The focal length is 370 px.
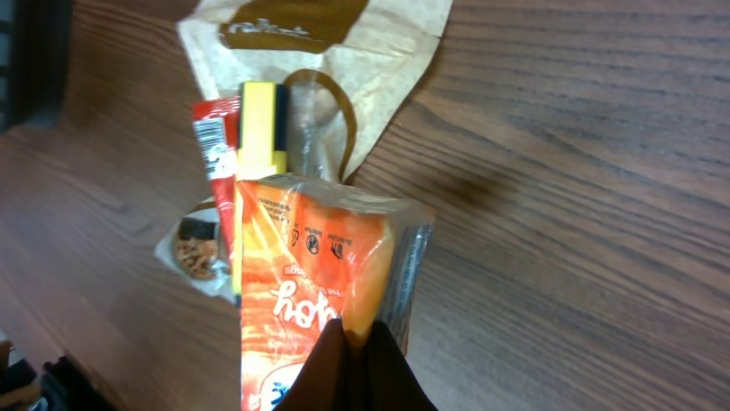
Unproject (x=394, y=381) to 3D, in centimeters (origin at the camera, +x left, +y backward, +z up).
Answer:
(-0.5, -6.2, -3.0)

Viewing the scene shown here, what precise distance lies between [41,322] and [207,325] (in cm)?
28.6

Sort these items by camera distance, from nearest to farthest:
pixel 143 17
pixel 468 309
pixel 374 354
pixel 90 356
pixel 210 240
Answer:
pixel 374 354, pixel 468 309, pixel 210 240, pixel 143 17, pixel 90 356

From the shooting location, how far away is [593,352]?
0.169 metres

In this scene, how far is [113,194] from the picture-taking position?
0.339 metres

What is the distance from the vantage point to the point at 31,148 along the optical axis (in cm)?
40.8

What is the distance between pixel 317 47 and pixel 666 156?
160 mm

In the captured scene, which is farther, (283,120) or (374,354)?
(283,120)

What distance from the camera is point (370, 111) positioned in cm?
19.5

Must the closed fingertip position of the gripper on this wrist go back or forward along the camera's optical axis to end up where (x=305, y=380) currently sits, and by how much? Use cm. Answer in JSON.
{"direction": "back", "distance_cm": 3.2}

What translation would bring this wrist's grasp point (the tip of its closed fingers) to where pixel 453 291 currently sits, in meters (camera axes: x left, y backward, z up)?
(-0.049, -0.102, -0.012)

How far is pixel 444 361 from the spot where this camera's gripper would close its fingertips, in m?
0.127

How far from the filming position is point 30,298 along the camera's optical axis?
1.426 feet

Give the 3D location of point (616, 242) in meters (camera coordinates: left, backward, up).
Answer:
(-0.112, -0.162, -0.017)

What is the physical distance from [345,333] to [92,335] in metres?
0.409

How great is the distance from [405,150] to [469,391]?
5.28 inches

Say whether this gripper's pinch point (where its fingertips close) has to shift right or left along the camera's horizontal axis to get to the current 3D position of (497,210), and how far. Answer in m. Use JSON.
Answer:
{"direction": "right", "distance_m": 0.068}

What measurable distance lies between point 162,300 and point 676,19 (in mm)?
376

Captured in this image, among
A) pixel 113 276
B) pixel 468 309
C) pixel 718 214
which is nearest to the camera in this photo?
pixel 718 214

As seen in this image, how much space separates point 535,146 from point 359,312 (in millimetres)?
132

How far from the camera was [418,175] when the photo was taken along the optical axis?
20.2 cm

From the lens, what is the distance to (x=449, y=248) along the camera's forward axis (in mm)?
197

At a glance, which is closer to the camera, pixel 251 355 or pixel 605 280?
pixel 251 355

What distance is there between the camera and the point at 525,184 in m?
0.178

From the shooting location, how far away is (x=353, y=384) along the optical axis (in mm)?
79

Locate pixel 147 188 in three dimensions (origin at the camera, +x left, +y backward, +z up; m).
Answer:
(0.183, -0.314, 0.013)
